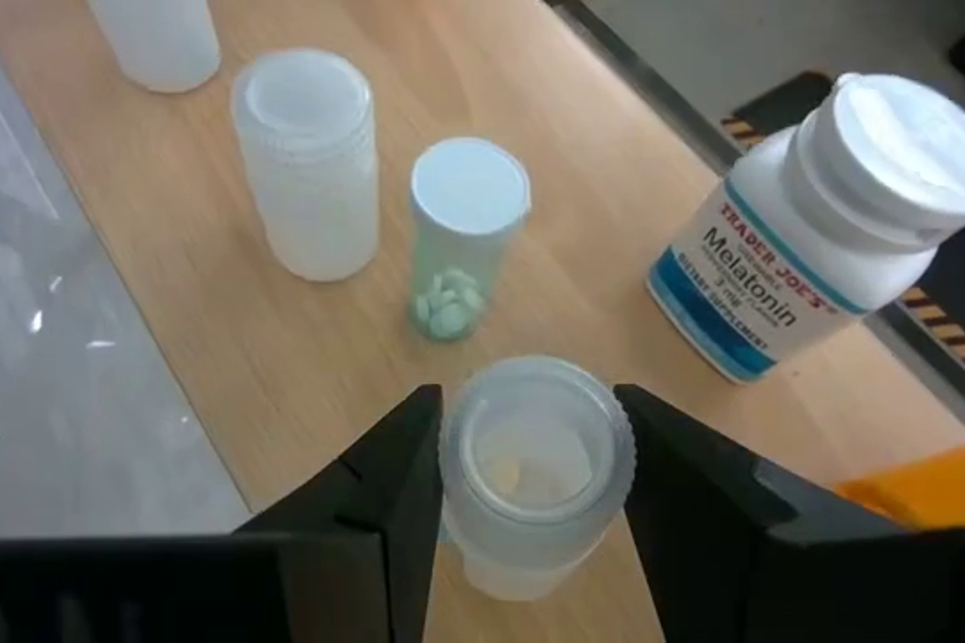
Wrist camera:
For a 100 mm opening, is the white Melatonin bottle at x=822, y=213 narrow enough?
1: Yes
2: No
=> 1
What's the distance to the small pill bottle at x=461, y=233 from the camera position?
1: 120 mm
2: 59 mm
3: 30 mm
=> 1
What's the 3D distance the small pill bottle at x=461, y=233 to the white Melatonin bottle at x=822, y=213?
1: 78 mm
2: 41 mm
=> 1
